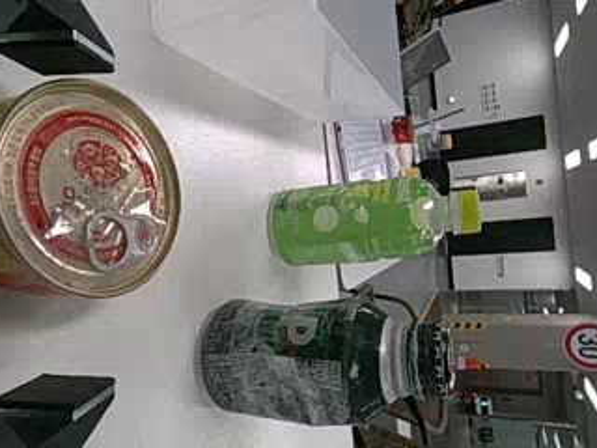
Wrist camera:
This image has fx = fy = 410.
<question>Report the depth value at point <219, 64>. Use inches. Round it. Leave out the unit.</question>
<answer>10</answer>
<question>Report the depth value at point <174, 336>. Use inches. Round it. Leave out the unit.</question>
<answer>8</answer>
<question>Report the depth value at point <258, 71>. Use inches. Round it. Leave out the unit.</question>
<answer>11</answer>
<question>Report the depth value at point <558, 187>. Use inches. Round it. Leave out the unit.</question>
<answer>266</answer>
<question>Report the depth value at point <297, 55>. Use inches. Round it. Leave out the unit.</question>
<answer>10</answer>
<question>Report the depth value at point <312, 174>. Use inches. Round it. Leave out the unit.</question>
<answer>16</answer>
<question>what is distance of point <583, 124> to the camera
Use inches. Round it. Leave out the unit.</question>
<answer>225</answer>
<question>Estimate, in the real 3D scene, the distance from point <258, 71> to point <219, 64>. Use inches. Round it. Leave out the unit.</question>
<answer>1</answer>
